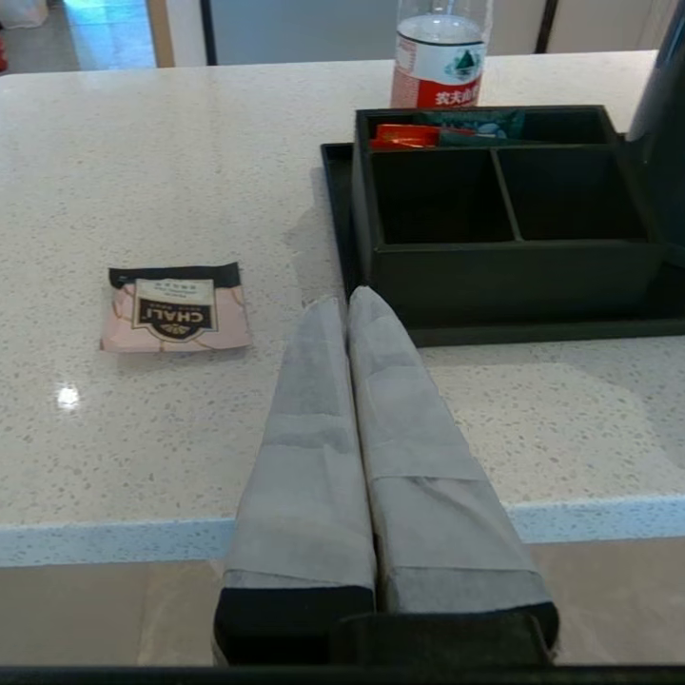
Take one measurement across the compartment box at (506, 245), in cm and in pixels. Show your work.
True span: about 11.2 cm
Edges: (505, 144), (508, 321)
Span in the image = sqrt((508 - 505)^2 + (321 - 144)^2) = 177 px
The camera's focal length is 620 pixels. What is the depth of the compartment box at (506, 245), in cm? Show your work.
Distance from the camera = focal length * true span / span in the image = 620 * 11.2 / 177 = 39.2 cm
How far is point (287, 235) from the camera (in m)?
0.467
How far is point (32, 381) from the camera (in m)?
0.365
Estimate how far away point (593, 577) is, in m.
1.145
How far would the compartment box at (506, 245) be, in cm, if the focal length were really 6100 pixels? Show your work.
Distance from the camera = focal length * true span / span in the image = 6100 * 11.2 / 177 = 386.0 cm
